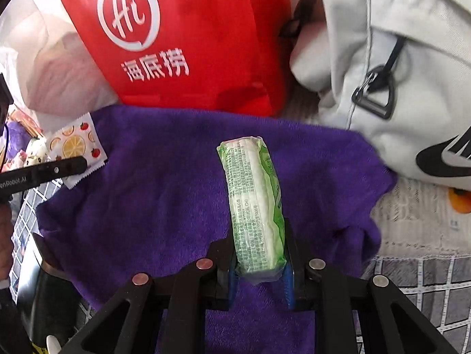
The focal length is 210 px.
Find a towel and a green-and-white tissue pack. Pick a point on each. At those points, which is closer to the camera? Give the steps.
Towel: pixel (151, 211), depth: about 17.9 cm
Green-and-white tissue pack: pixel (251, 176), depth: about 10.1 cm
Comparison: 10.1 < 17.9
Closer to the camera: green-and-white tissue pack
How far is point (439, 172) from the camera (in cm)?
13.1
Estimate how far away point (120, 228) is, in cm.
17.3
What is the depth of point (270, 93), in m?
0.179
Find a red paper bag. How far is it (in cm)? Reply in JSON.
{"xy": [179, 24], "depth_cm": 12.3}
